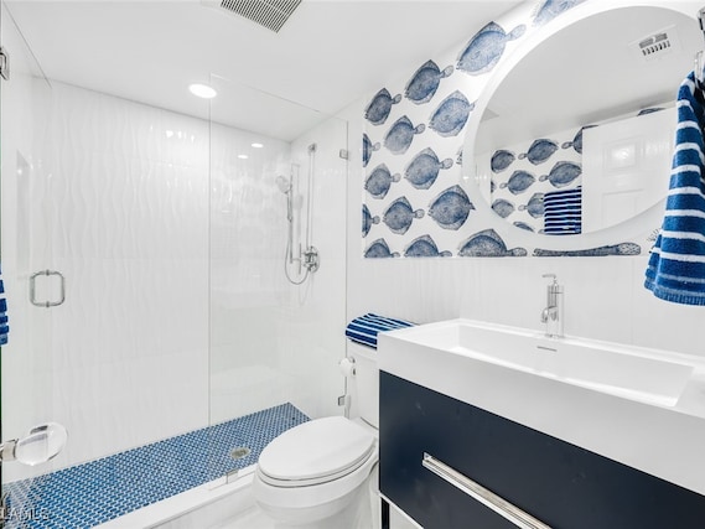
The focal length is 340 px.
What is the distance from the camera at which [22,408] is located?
146cm

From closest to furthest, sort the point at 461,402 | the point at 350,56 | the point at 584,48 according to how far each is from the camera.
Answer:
the point at 461,402 → the point at 584,48 → the point at 350,56

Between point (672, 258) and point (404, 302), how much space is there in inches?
47.2

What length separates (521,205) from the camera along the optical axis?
4.35 ft

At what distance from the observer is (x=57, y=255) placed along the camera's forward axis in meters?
2.00

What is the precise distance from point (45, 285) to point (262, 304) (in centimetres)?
111

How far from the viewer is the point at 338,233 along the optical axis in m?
2.24

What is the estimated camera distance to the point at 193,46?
168cm

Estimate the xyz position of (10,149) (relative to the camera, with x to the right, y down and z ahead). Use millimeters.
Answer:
(-1184, -399, 1209)

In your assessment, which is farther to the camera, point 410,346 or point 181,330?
point 181,330

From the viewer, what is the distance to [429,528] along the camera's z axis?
1032 mm

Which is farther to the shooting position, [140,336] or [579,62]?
[140,336]

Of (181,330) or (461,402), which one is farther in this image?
(181,330)

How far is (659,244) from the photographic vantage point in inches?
28.5

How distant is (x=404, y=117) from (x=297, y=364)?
165 cm

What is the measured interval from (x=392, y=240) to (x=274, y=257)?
2.41ft

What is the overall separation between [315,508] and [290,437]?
33 cm

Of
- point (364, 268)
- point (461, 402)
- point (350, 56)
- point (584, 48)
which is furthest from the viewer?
point (364, 268)

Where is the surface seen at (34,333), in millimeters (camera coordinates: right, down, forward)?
(-1520, 333, 1663)

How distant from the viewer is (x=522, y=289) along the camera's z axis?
1312mm

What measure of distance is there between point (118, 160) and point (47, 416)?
152 centimetres

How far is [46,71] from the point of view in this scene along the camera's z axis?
1.89m

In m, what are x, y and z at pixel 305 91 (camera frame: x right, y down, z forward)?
(-0.28, -1.06, 2.08)
